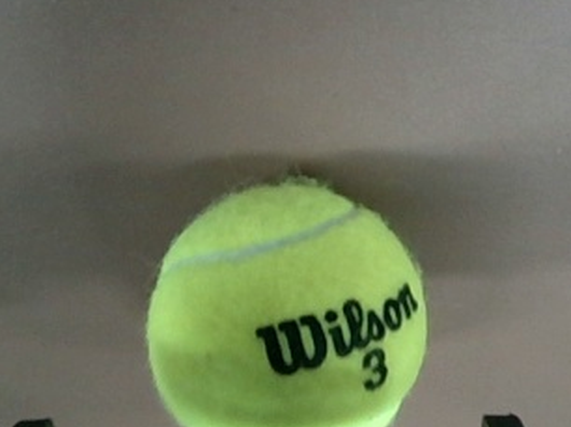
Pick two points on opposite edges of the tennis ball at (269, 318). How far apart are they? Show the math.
Physical span ≈ 6.2 cm
Endpoints: (163, 263), (408, 391)
Span in pixels = √((408 - 163)² + (391 - 263)²) = 276 px
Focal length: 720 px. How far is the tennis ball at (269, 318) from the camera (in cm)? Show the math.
Depth = focal length × physical span / span in pixels = 720 × 6.2 / 276 = 16.2 cm
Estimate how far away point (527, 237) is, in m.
0.20
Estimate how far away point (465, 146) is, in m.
0.19
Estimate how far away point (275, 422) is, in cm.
15.2
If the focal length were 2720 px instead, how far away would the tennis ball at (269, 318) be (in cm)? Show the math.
Depth = focal length × physical span / span in pixels = 2720 × 6.2 / 276 = 61.1 cm
